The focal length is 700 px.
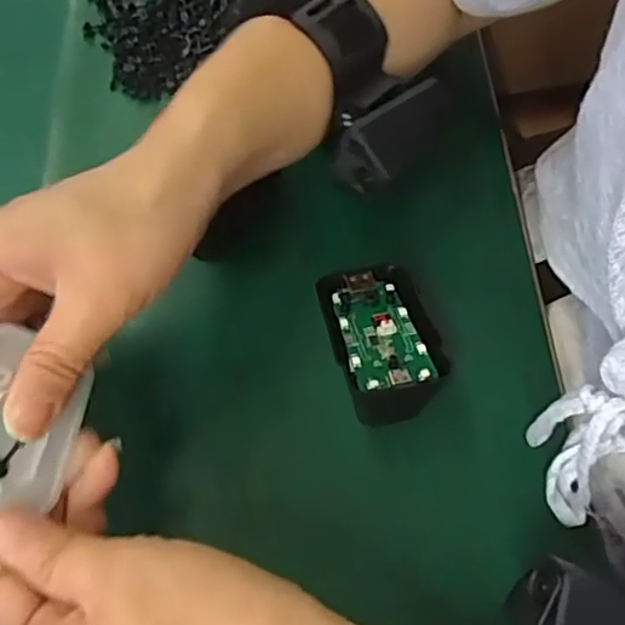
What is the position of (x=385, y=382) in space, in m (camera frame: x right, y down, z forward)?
(0.028, 0.028, 0.284)

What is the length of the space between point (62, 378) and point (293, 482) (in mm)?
119

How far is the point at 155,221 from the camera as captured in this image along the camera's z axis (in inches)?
9.34

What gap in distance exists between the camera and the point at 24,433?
0.731 feet

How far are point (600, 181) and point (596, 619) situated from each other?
14.6cm

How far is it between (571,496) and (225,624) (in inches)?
5.48

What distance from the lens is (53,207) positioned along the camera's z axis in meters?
0.23

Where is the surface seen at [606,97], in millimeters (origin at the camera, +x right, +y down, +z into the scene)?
(105, -78, 260)

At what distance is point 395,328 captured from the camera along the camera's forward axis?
304 millimetres

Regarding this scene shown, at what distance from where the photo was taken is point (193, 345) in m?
0.33

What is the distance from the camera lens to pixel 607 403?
23.9cm

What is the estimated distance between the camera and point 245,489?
11.97 inches

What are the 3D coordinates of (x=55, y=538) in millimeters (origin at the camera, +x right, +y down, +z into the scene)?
(-85, 73, 224)

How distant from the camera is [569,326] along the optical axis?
1.100 ft

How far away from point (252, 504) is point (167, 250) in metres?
0.12

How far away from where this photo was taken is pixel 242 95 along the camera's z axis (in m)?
0.27
